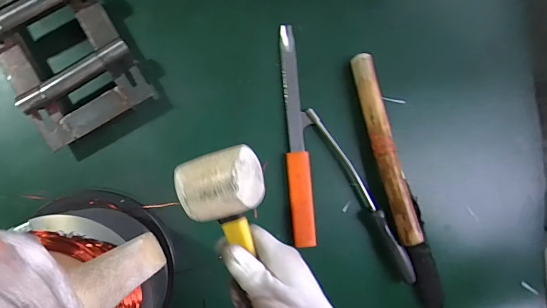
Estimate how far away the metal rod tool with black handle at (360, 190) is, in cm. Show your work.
Opposite edges: (312, 108), (414, 283)
Real span across the line of sight ≈ 24.7 cm
Span in the image = √((414 - 312)² + (283 - 108)²) = 203 px
Focal length ≈ 370 px
Distance = focal length × real span / span in the image = 370 × 24.7 / 203 = 45.0 cm
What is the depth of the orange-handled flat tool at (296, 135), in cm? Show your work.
Opposite edges: (290, 25), (305, 248)
Real span across the line of sight ≈ 27.5 cm
Span in the image = √((305 - 290)² + (248 - 25)²) = 224 px
Distance = focal length × real span / span in the image = 370 × 27.5 / 224 = 45.4 cm
